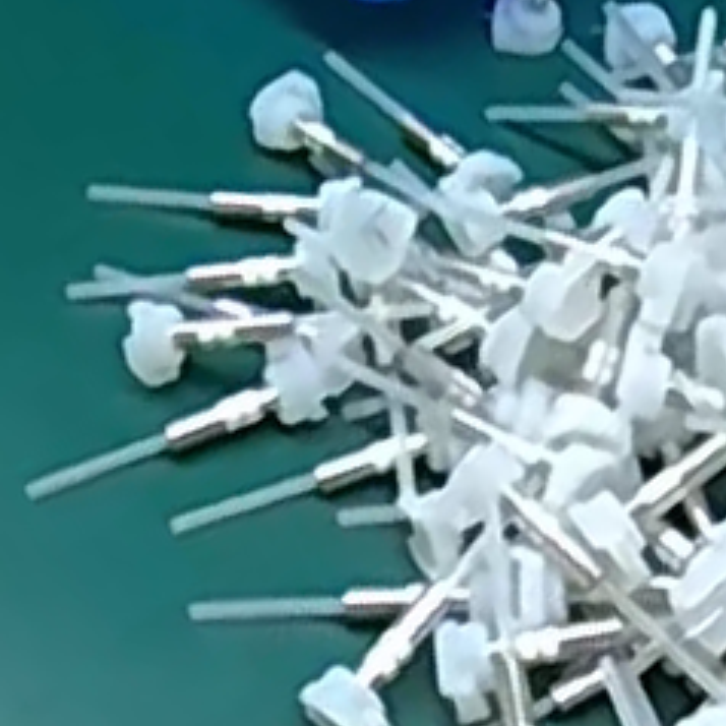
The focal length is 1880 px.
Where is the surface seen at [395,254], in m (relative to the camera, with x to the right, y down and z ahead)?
(0.007, -0.024, 0.411)

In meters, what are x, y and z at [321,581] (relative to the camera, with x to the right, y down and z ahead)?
(-0.008, 0.045, 0.396)

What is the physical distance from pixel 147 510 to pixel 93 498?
12mm

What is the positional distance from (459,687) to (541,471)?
1.82 inches

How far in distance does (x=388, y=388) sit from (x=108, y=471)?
64 mm

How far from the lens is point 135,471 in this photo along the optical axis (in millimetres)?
408

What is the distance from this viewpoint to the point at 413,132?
0.472m

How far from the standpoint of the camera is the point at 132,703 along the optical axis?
0.379 meters

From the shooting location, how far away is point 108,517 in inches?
15.84

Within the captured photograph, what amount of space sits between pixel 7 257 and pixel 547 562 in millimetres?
156

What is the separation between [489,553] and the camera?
15.01 inches

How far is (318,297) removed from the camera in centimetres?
42.2

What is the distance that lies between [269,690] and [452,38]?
0.197 m

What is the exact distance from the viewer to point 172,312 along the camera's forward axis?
1.372 ft

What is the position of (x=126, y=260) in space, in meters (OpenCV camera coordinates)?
(-0.055, -0.024, 0.441)

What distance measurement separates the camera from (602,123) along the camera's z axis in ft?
1.516

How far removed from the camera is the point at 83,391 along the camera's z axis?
16.49 inches
